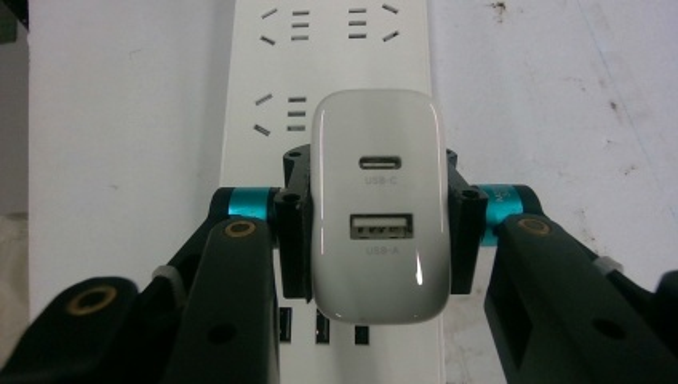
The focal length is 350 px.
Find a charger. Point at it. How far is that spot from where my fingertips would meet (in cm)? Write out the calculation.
Where the fingertips would meet: pixel (366, 211), depth: about 11.2 cm
Charger: pixel (379, 248), depth: about 8.7 cm
Ahead = object depth - fingertip depth = 8.7 - 11.2 = -2.5 cm
Right of the fingertips: about 0.1 cm
Down from the fingertips: about 0.8 cm
Distance = sqrt(ahead^2 + right^2 + down^2) = sqrt((-2.5)^2 + 0.1^2 + 0.8^2) = 2.6 cm
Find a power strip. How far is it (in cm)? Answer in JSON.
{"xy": [317, 48], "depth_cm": 15.1}
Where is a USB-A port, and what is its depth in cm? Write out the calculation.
Location: (373, 228)
Edge pixels: (350, 227), (411, 227)
Span in pixels = 411 - 350 = 61 px
Actual span: about 1.5 cm
Depth = focal length * actual span / span in pixels = 350 * 1.5 / 61 = 8.6 cm
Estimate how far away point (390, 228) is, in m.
0.087
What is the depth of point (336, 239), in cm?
8.8
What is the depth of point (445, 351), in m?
0.148
